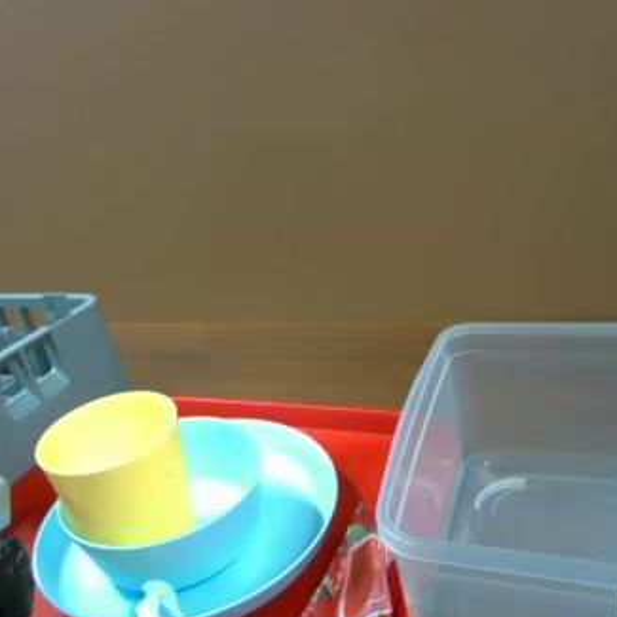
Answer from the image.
Straight-line range from the fingertips to the light blue plate at (76, 587): thirty centimetres.
The forward distance from the fingertips along the gripper's pointing direction to the light blue bowl at (186, 559) is seventeen centimetres.
The lateral correction needed for the yellow cup at (114, 494) is to the left.
Horizontally, the light blue bowl at (186, 559) is offset from the gripper to the left.
